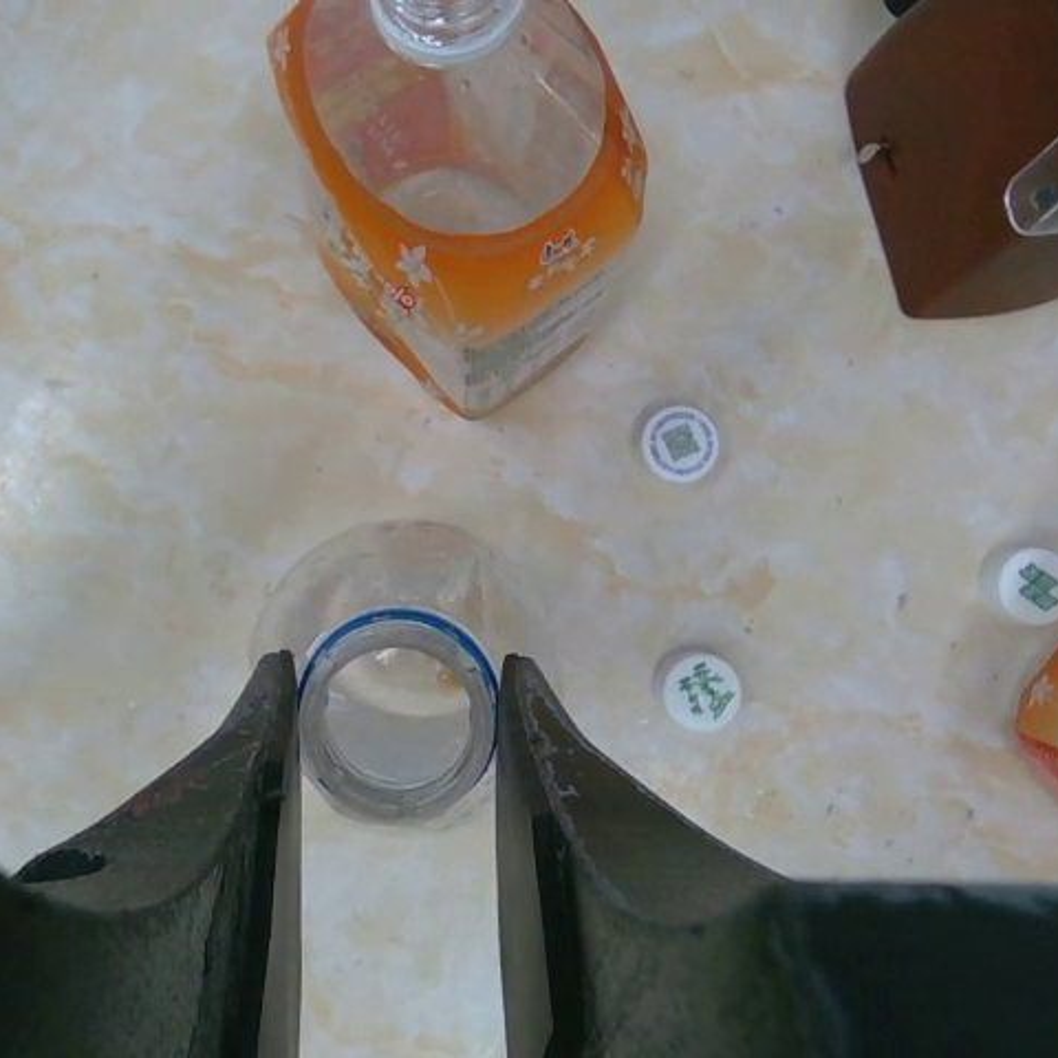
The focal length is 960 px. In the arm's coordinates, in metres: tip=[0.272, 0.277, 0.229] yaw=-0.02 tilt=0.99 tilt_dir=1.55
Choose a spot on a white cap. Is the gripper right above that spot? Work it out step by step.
White cap: at (679, 439)
Spot straight below the gripper: (412, 666)
Error right in the picture ≈ 0.095 m
Error up in the picture ≈ 0.080 m
Picture right, in the arm's axes = (cos(yaw), sin(yaw)) = (cos(-0.02), sin(-0.02)) = (1.000, -0.020)
Picture up, in the arm's axes = (-sin(yaw), cos(yaw)) = (0.020, 1.000)
Move = error right * picture right + error up * picture up = 0.095 * (1.000, -0.020) + 0.080 * (0.020, 1.000) = (0.097, 0.078) m
New position = tip + move = (0.272, 0.277) + (0.097, 0.078) = (0.369, 0.355) m
Distance to move = sqrt(0.097^2 + 0.078^2) = 0.124 m
Lined up (within 0.02 m)? 0.124 >= 0.02, so no
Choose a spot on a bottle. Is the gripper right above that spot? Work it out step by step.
Bottle: at (452, 104)
Spot straight below the gripper: (412, 666)
Error right in the picture ≈ 0.007 m
Error up in the picture ≈ 0.118 m
Picture right, in the arm's axes = (cos(yaw), sin(yaw)) = (cos(-0.02), sin(-0.02)) = (1.000, -0.020)
Picture up, in the arm's axes = (-sin(yaw), cos(yaw)) = (0.020, 1.000)
Move = error right * picture right + error up * picture up = 0.007 * (1.000, -0.020) + 0.118 * (0.020, 1.000) = (0.009, 0.118) m
New position = tip + move = (0.272, 0.277) + (0.009, 0.118) = (0.281, 0.395) m
Distance to move = sqrt(0.009^2 + 0.118^2) = 0.118 m
Lined up (within 0.02 m)? 0.118 >= 0.02, so no
